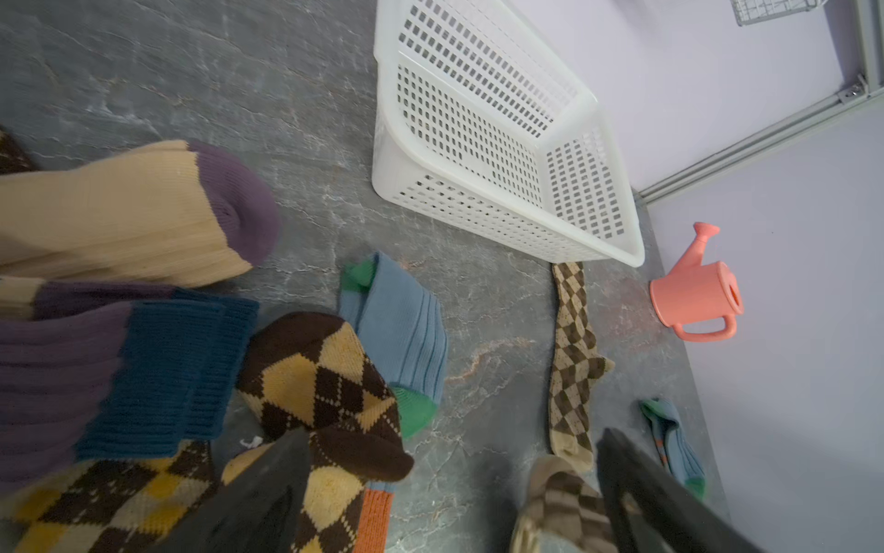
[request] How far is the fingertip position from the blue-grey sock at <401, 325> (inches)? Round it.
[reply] 6in
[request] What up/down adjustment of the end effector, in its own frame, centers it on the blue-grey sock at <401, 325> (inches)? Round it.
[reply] 2in down
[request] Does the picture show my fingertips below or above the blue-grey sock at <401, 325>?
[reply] below
